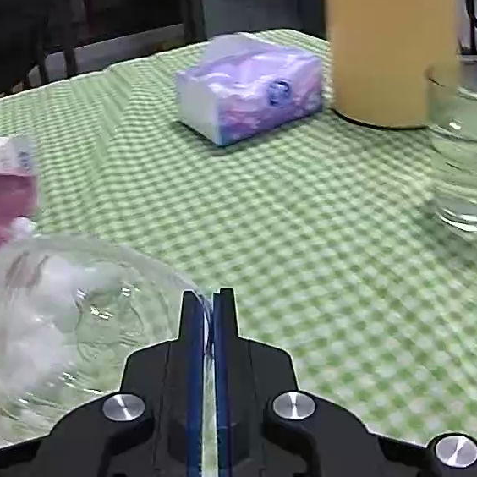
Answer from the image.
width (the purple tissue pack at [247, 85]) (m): 0.102
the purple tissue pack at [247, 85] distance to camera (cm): 48.5
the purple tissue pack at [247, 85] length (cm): 15.2
